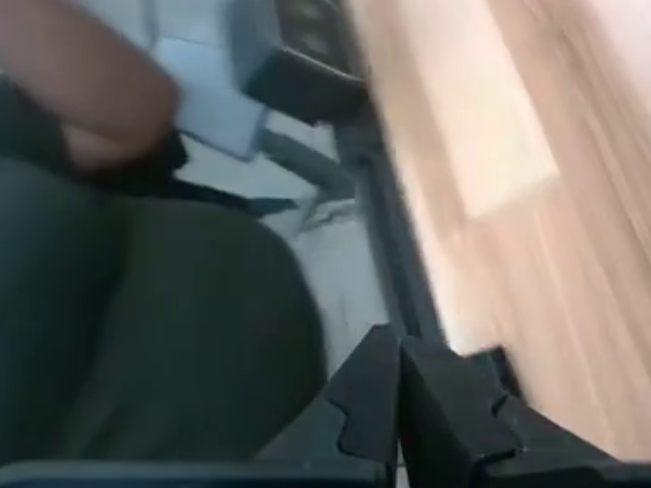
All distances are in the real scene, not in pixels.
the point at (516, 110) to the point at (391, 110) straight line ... 5 centimeters
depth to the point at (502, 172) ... 18 centimeters
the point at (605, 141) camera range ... 16 centimeters
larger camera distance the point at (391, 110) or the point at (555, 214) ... the point at (391, 110)
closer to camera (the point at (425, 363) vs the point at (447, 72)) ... the point at (425, 363)
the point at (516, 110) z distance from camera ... 18 centimeters
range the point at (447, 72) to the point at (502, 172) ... 5 centimeters
